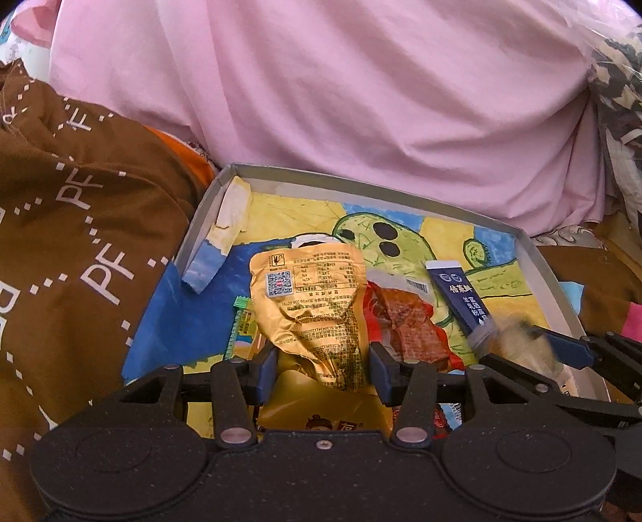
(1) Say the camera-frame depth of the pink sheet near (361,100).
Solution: Its depth is about 26 centimetres.
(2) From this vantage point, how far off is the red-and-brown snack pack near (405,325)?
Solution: I'd estimate 19 centimetres.
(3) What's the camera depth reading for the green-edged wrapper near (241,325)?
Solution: About 18 centimetres from the camera.
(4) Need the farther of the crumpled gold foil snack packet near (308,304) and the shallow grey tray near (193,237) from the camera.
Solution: The shallow grey tray, by depth.
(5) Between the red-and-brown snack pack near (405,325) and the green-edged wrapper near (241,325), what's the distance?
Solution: Straight line: 10 centimetres.
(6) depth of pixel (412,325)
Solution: Maybe 19 centimetres.
